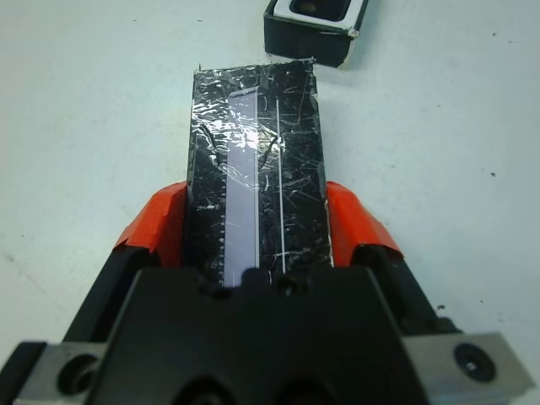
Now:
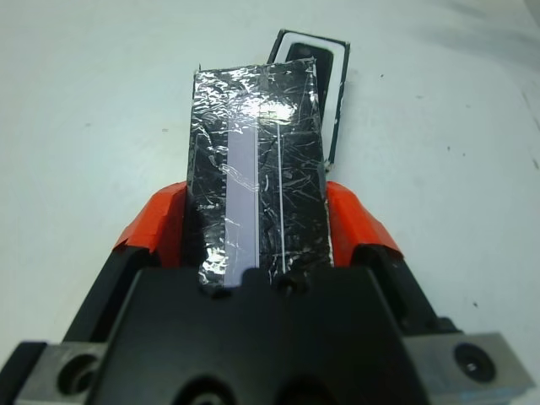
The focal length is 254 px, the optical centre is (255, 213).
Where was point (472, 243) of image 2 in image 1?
[504, 126]
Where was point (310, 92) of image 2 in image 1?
moved
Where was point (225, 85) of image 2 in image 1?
moved
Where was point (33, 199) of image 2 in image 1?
[88, 78]
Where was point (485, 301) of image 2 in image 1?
[507, 180]
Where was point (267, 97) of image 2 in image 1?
moved
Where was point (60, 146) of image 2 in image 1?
[108, 35]
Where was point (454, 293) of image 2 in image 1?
[473, 169]
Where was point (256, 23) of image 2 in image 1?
out of view
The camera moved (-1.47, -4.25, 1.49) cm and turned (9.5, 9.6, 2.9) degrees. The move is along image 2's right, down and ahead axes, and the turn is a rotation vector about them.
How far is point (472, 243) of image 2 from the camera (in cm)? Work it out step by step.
Same point in image 1: (504, 126)
Lens distortion: too large to triangulate
Depth by eye ≈ 13.2 cm
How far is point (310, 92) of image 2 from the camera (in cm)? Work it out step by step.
Same point in image 1: it moved, so can't triangulate
Depth by eye ≈ 12.2 cm
